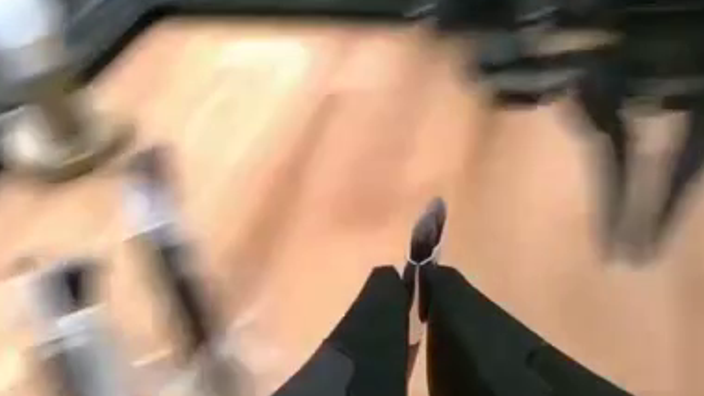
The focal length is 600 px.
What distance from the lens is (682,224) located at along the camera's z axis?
14.46 inches

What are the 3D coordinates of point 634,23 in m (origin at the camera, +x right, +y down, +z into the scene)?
(0.117, -0.073, 0.245)

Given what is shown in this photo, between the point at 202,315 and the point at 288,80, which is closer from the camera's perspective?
the point at 202,315

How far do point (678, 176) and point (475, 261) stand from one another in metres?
0.147

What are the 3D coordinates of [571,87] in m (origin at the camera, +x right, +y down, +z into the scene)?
(0.097, -0.049, 0.263)

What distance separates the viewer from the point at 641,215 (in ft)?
0.885

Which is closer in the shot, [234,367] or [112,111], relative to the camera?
[234,367]

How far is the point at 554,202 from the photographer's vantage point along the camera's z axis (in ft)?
1.300

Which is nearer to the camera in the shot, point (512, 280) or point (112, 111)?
point (512, 280)

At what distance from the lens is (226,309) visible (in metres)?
0.372

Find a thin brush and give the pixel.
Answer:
(425,234)

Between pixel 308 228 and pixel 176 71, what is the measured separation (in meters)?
0.270

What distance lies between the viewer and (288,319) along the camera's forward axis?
359 mm

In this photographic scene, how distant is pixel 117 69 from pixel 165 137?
14.8 cm

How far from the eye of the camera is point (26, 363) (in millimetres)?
364

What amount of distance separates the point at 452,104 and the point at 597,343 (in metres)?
0.234

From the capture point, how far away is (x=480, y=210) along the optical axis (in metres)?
0.400

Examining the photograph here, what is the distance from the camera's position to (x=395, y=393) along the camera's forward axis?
0.209ft
